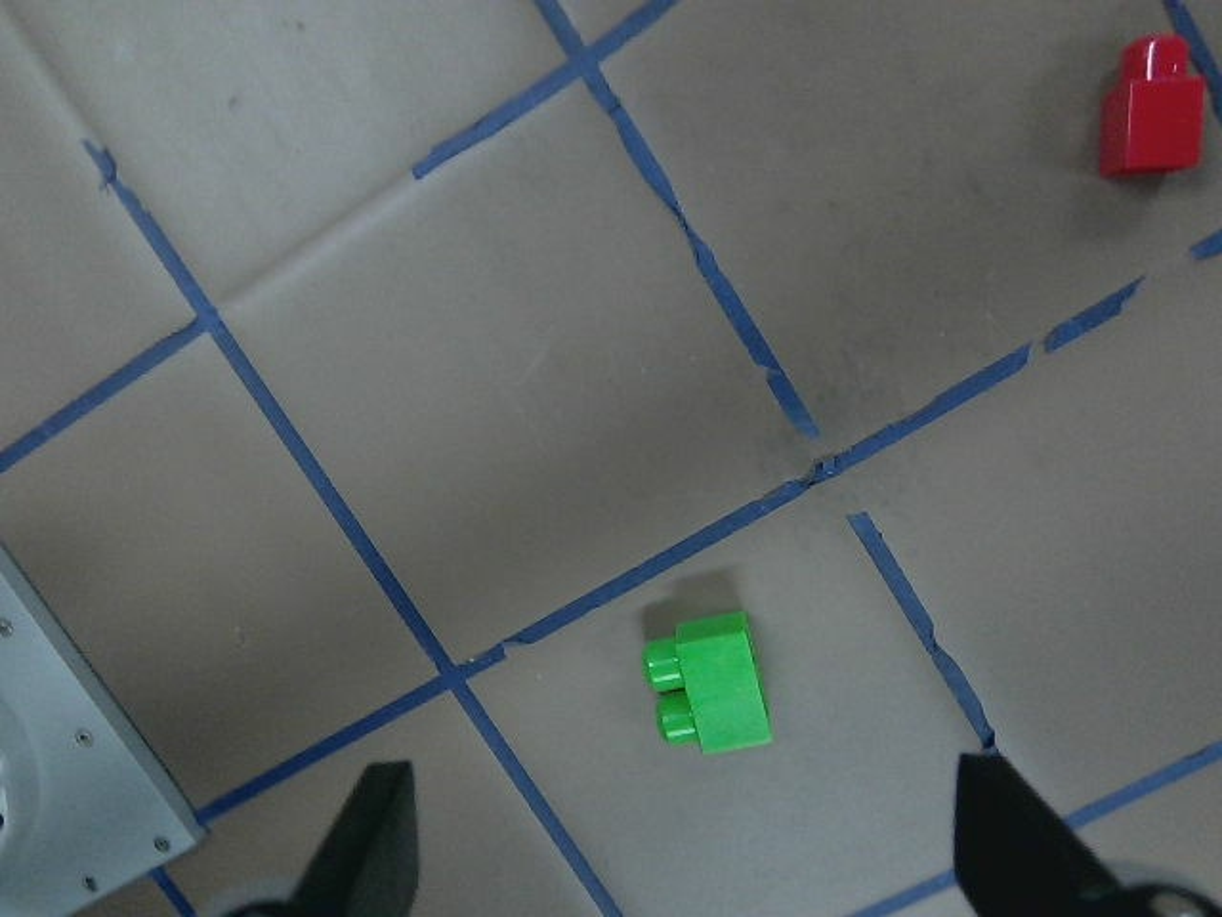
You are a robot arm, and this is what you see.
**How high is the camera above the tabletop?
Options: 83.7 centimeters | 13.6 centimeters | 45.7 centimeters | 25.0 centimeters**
45.7 centimeters

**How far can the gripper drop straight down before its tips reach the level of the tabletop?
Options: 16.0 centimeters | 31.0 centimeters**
31.0 centimeters

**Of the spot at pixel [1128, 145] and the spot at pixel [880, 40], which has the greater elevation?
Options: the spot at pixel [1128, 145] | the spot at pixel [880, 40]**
the spot at pixel [1128, 145]

